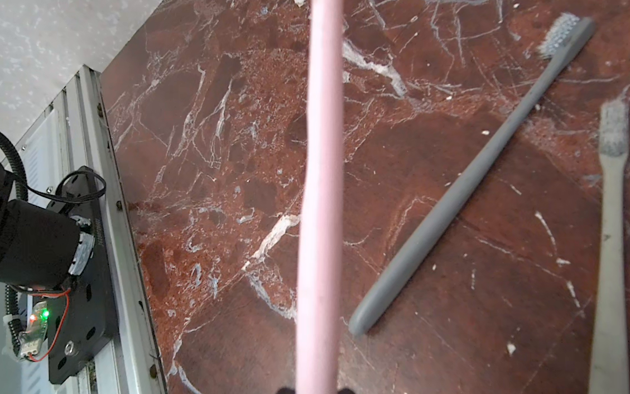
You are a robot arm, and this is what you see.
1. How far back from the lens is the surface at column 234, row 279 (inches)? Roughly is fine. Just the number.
10
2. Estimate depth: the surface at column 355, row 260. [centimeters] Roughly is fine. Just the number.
21
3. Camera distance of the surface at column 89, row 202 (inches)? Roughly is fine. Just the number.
14
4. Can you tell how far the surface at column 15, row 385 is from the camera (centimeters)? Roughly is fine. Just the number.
33
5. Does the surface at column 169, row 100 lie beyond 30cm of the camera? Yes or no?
Yes
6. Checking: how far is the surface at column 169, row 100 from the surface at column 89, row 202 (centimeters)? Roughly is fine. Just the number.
12
